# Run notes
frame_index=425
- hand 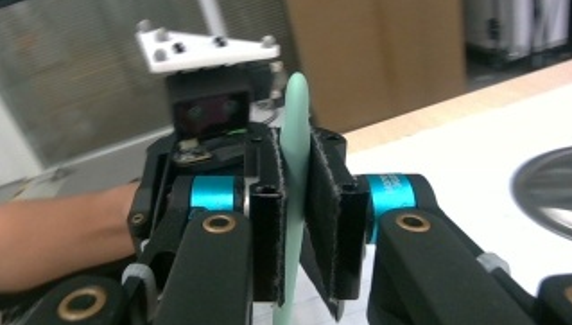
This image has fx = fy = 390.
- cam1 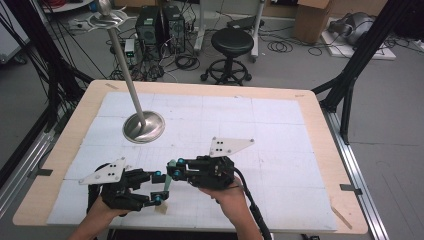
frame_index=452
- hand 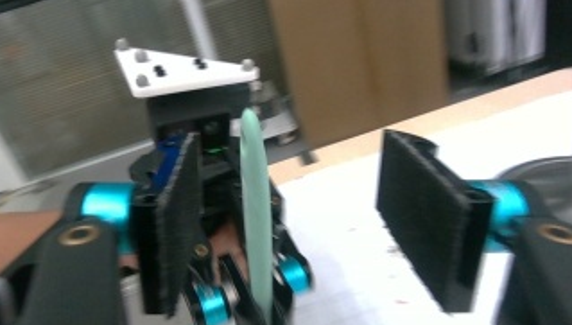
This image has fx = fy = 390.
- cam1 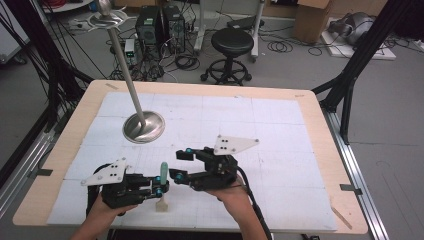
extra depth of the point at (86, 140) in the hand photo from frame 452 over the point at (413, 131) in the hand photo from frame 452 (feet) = 5.7
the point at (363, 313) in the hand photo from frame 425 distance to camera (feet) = 1.0
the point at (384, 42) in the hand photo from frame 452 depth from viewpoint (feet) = 5.7
